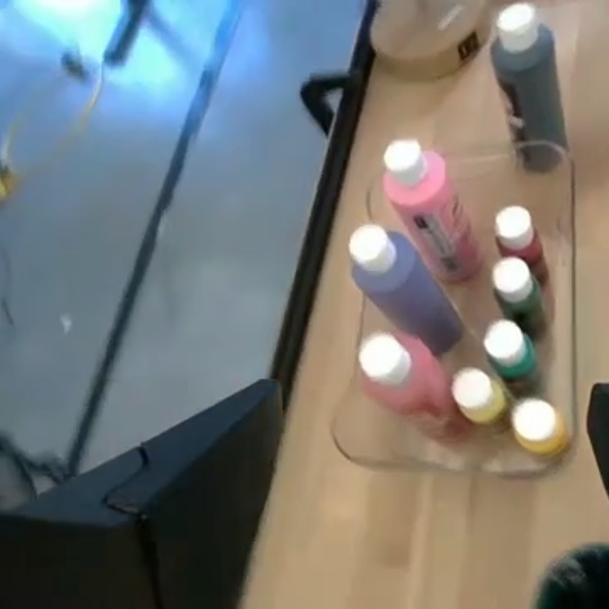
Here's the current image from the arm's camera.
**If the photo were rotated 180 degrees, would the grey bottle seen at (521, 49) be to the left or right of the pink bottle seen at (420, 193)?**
left

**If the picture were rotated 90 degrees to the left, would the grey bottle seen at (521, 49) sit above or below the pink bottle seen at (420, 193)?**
above

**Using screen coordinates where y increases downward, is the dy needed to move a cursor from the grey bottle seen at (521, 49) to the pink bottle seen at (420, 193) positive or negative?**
positive

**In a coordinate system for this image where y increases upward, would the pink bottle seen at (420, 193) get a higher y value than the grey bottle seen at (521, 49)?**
no

